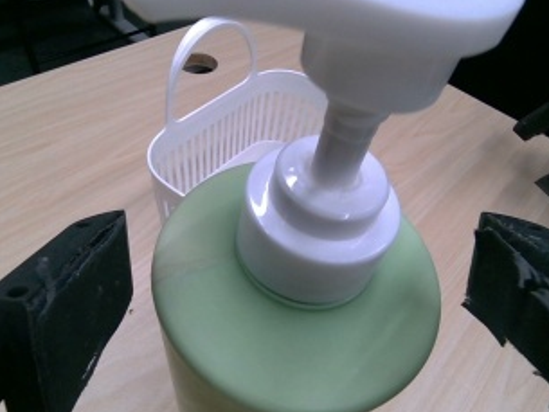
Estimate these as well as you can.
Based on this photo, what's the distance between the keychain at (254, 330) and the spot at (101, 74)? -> keychain not visible
Depth of the spot at (107, 132) from the viewer? -> 39.3cm
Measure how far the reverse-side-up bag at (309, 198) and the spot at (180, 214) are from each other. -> not found
distance from camera to the pump collar? -> 7.0cm
